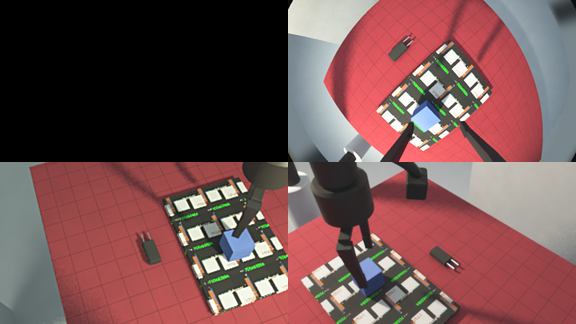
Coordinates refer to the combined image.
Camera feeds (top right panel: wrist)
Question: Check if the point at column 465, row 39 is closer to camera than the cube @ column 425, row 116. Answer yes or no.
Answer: no

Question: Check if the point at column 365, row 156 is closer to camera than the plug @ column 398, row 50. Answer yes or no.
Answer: no

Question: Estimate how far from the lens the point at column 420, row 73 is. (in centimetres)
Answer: Roughly 21.2 centimetres from the viewpoint.

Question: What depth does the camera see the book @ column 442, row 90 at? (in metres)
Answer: I'd say 0.217 metres.

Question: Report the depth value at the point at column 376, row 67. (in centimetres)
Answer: The camera is 21.8 centimetres from the point at column 376, row 67.

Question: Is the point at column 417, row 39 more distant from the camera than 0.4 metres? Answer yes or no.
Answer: no

